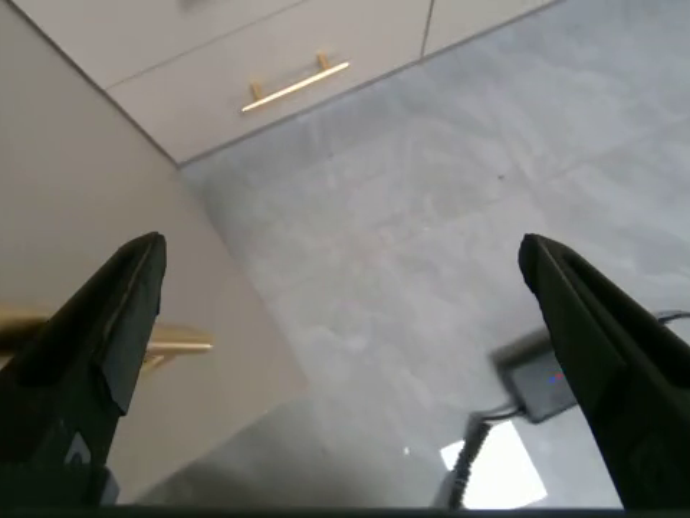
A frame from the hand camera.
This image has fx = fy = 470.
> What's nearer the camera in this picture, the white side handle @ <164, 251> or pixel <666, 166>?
I don't see a white side handle.
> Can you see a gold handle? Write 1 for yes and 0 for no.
1
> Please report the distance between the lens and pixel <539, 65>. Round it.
86 cm
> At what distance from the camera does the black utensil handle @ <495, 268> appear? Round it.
This photo doesn't show any black utensil handle.
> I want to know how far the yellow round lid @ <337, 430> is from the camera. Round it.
I don't see any yellow round lid in this image.
